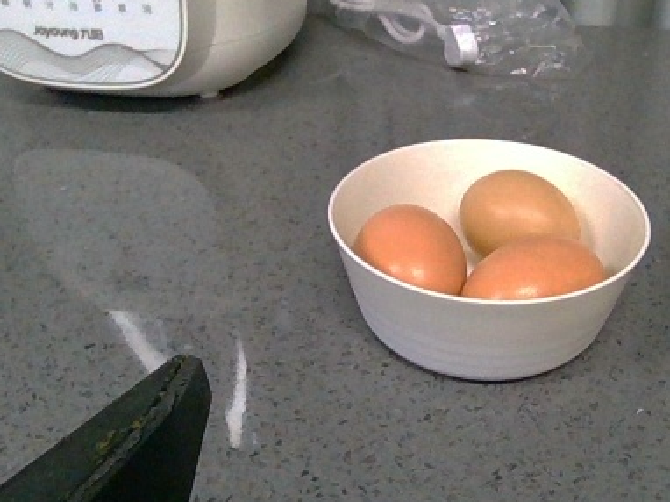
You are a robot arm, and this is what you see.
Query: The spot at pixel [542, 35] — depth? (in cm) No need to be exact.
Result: About 51 centimetres
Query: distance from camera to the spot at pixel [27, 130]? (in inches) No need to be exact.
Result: About 18 inches
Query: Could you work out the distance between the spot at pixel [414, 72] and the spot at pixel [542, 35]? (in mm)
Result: About 101 millimetres
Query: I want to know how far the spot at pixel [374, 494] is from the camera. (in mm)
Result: About 210 millimetres
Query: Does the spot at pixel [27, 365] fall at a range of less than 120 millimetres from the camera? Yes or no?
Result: No
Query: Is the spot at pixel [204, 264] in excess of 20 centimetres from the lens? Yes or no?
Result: Yes
